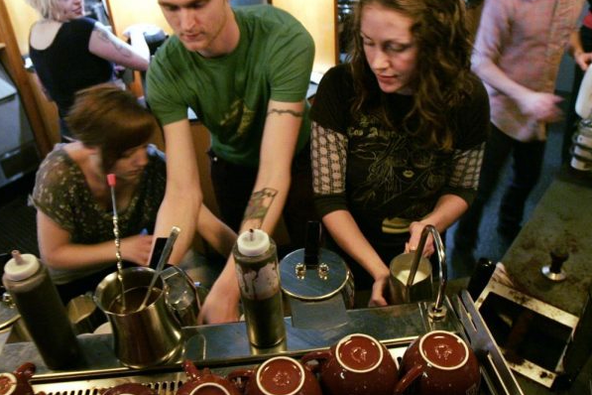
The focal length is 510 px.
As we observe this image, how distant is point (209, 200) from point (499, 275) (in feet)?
5.84

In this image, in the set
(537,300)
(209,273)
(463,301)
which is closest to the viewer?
(463,301)

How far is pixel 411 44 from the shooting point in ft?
4.29

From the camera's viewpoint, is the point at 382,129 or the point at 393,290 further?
the point at 382,129

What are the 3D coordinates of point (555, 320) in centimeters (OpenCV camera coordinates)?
(66, 31, 138)

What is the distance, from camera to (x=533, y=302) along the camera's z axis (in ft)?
4.68

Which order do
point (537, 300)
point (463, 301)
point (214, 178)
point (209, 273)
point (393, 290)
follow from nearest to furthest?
point (463, 301) → point (393, 290) → point (537, 300) → point (209, 273) → point (214, 178)

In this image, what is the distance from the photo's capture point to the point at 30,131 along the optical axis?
3895mm

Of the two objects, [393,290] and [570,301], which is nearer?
[393,290]

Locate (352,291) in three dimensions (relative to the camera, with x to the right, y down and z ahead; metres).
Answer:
(0.12, 0.20, 1.12)

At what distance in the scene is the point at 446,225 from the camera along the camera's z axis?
158 cm

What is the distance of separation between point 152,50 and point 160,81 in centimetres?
141

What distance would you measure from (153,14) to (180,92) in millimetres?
1521

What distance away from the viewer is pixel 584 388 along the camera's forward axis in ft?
3.31

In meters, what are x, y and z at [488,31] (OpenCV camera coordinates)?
(0.87, -0.76, 2.37)

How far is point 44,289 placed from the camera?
2.77 ft

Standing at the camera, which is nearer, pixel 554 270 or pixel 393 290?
pixel 393 290

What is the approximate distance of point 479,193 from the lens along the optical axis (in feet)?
8.92

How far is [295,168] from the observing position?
208 cm

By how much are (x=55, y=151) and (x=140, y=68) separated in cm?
122

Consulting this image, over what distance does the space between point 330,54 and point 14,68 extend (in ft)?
7.98

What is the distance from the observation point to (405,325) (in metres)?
0.97

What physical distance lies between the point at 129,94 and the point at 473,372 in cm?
131
